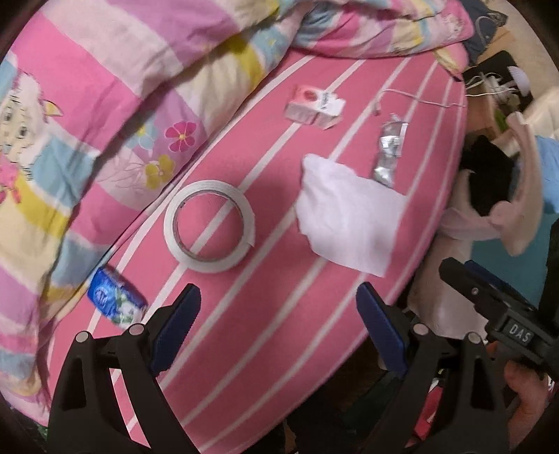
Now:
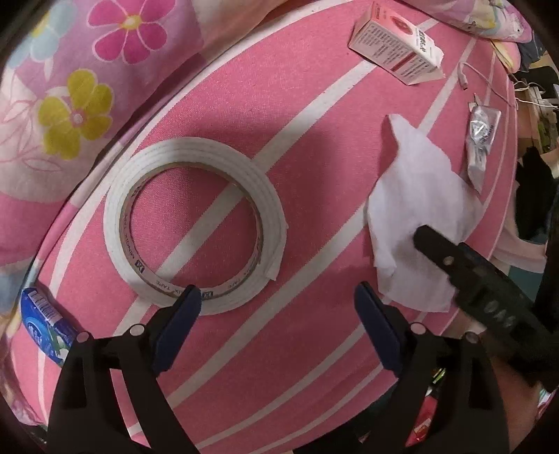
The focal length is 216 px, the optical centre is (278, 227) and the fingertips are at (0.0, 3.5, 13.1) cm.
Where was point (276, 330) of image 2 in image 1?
[257, 278]
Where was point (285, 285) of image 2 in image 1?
[259, 250]
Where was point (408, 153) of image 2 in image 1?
[319, 175]
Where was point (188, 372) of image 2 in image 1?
[204, 317]
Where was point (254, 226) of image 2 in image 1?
[240, 220]
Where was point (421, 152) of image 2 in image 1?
[330, 172]
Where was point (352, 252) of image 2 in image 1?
[292, 230]
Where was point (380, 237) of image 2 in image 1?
[306, 222]
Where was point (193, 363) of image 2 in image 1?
[208, 306]
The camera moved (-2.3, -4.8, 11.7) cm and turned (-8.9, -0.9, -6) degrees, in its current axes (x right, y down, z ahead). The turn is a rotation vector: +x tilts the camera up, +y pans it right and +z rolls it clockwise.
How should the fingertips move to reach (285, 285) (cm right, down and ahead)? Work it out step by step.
Same point in image 1: (259, 250)
Lens distortion: small
With the camera's turn undone = (259, 250) rotated by (8.9, 0.9, 6) degrees = (262, 214)
Parallax in y = 214 - 285 = -71 px
Pixels from centre = 214 - 227 = -13 px
Depth = (focal length * move down - pixels from centre * move ahead) / parallax = (216 * (-4.8) - (-13) * 11.7) / (-71) = (-1036.8 - (-152.1)) / (-71) = -884.7 / (-71) = 12.5 cm
Right of the camera = (x - centre x) * depth / focal length = (285 - 278) * 12.5 / 216 = 0.4 cm
Down from the camera = (y - centre y) * depth / focal length = (285 - 227) * 12.5 / 216 = 3.4 cm
From the fingertips = (right, down, depth) - fingertips = (0.4, 3.4, 12.5) - (0.0, 3.5, 13.1) = (0.4, -0.1, -0.6) cm
Is that point where the fingertips would close? yes
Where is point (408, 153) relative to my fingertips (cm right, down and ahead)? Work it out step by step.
Same point in image 1: (319, 175)
Lens distortion: too large to triangulate
Depth: about 12.1 cm
Right of the camera: about 8.9 cm
Down from the camera: about -5.0 cm
From the fingertips = (right, down, depth) - fingertips = (8.9, -5.0, 12.1) - (0.0, 3.5, 13.1) = (8.9, -8.5, -1.0) cm
Is that point where the fingertips would close? no
